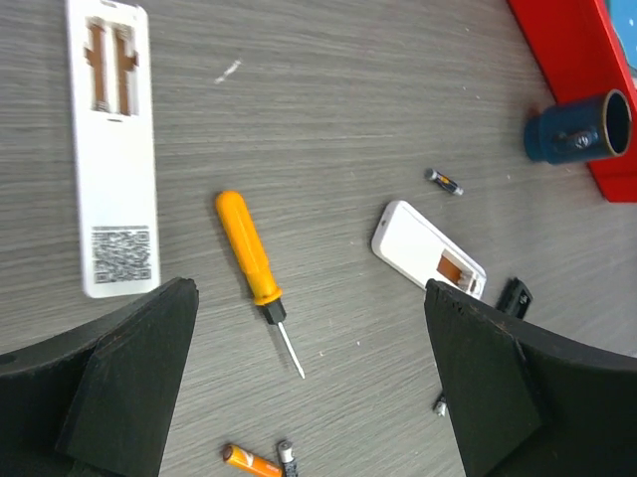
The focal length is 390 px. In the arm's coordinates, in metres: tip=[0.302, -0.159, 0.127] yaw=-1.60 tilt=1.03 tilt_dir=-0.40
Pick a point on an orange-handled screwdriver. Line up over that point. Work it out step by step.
Orange-handled screwdriver: at (249, 261)
Going straight down, the gripper lands at: (219, 277)
Gap right in the picture ≈ 0.015 m
Gap up in the picture ≈ 0.009 m
Picture right, in the arm's axes = (cos(yaw), sin(yaw)) = (cos(-1.60), sin(-1.60)) = (-0.029, -1.000)
Picture up, in the arm's axes = (-sin(yaw), cos(yaw)) = (1.000, -0.029)
Move = gap right * picture right + gap up * picture up = 0.015 * (-0.029, -1.000) + 0.009 * (1.000, -0.029) = (0.009, -0.015) m
Target = tip + move = (0.302, -0.159) + (0.009, -0.015) = (0.311, -0.174) m
Length of the move = sqrt(0.009^2 + (-0.015)^2) = 0.017 m
Lined up to begin with (within 0.02 m)? 0.017 < 0.02, so yes
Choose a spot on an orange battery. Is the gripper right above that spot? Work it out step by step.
Orange battery: at (249, 460)
Going straight down, the gripper lands at: (219, 277)
Gap right in the picture ≈ 0.019 m
Gap up in the picture ≈ -0.116 m
Picture right, in the arm's axes = (cos(yaw), sin(yaw)) = (cos(-1.60), sin(-1.60)) = (-0.029, -1.000)
Picture up, in the arm's axes = (-sin(yaw), cos(yaw)) = (1.000, -0.029)
Move = gap right * picture right + gap up * picture up = 0.019 * (-0.029, -1.000) + (-0.116) * (1.000, -0.029) = (-0.117, -0.016) m
Target = tip + move = (0.302, -0.159) + (-0.117, -0.016) = (0.185, -0.175) m
Length of the move = sqrt((-0.117)^2 + (-0.016)^2) = 0.118 m
Lined up (within 0.02 m)? 0.118 >= 0.02, so no
